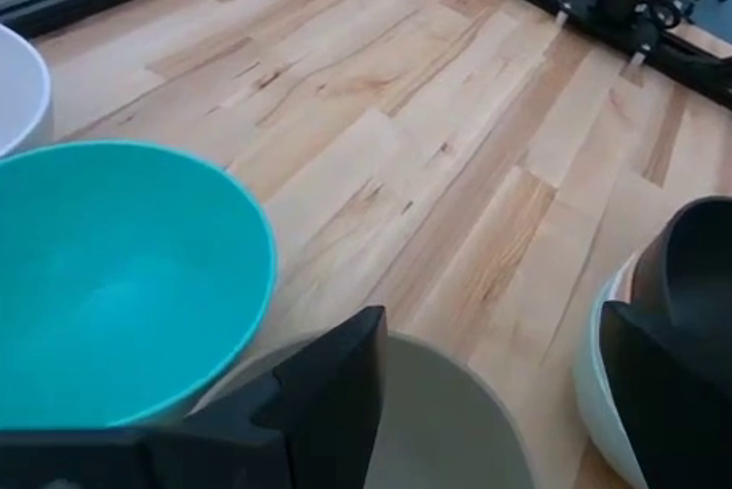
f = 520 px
Looking at this frame, should the TCP go left to align with the turquoise bowl at 103,244? (yes/no) yes
